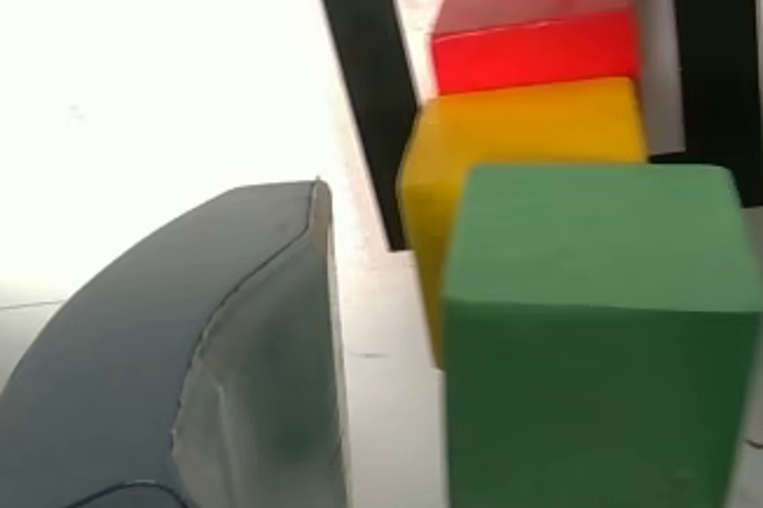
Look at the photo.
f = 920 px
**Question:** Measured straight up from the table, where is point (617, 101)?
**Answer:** 5.3 cm

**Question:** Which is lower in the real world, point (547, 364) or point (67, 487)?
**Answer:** point (547, 364)

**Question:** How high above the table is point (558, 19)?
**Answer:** 3.9 cm

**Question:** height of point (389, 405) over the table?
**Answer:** 0.0 cm

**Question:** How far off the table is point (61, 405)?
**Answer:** 16.0 cm

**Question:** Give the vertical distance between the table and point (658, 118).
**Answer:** 0.0 cm

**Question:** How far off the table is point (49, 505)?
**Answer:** 17.1 cm

